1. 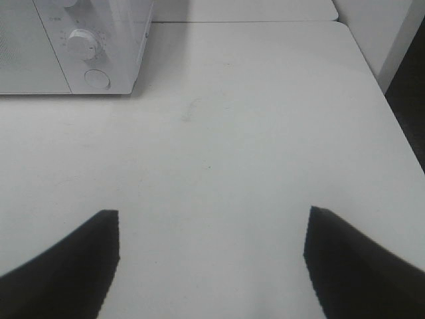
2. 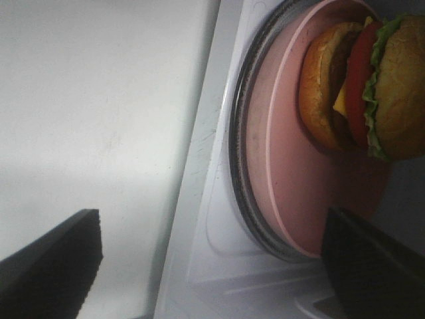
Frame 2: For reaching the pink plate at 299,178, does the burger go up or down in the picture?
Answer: down
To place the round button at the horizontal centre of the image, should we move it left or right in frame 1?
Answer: right
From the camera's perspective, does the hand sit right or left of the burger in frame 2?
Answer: left
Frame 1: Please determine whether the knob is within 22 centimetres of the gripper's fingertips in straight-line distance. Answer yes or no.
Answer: no
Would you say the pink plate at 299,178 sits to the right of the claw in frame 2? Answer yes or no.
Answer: yes
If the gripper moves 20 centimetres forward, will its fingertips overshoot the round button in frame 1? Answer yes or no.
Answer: no
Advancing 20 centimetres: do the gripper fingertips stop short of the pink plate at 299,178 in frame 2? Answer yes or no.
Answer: no
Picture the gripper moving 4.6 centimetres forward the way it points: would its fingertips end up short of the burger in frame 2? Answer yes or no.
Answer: yes
